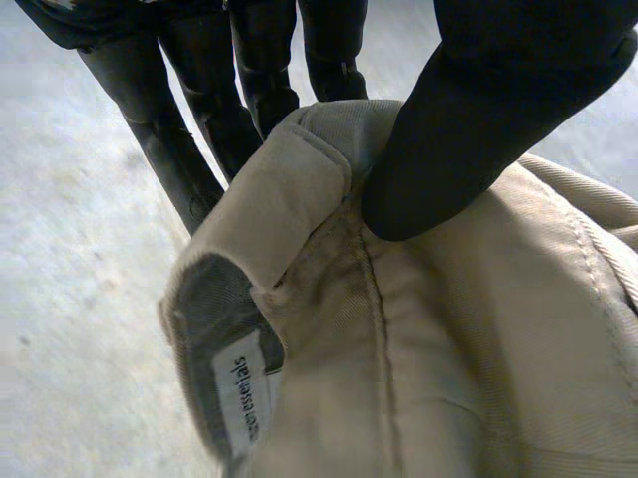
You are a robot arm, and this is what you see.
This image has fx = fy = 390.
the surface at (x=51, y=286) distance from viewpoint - 658 mm
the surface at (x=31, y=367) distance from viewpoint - 596 mm
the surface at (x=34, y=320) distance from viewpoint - 628 mm
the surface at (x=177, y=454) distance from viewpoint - 584 mm
